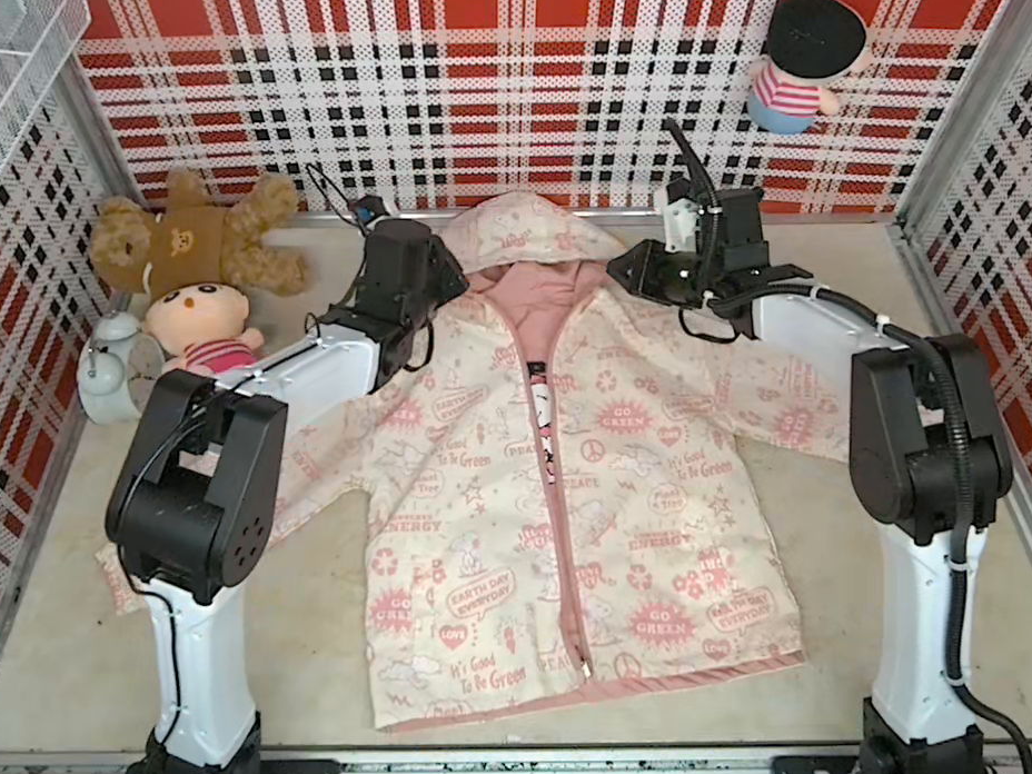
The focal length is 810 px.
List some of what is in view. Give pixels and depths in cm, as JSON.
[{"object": "brown teddy bear", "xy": [191, 239], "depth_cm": 109.1}, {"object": "blue striped hanging doll", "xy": [812, 38], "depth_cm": 94.0}]
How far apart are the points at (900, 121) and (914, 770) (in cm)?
83.9
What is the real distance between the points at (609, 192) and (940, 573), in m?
0.792
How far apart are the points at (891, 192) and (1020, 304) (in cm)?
27.5
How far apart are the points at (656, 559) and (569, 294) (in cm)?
38.0
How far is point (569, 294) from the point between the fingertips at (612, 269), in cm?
11.3
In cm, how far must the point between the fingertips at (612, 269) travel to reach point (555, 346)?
12.7
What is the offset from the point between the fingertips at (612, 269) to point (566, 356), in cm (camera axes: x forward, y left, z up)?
4.0, 5.4, -11.2
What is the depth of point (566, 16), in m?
1.029
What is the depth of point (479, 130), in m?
1.179
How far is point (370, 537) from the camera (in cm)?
90.3
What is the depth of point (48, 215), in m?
1.042
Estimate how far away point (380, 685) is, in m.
0.801
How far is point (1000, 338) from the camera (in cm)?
107.8
